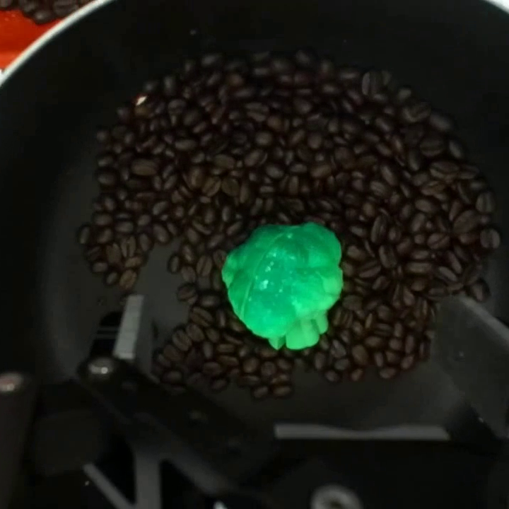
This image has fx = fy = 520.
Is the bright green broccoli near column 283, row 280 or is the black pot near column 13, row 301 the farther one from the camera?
The black pot.
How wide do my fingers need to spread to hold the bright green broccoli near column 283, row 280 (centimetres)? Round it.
5 cm.
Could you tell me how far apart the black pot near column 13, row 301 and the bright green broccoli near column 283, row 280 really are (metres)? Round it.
0.13 m.
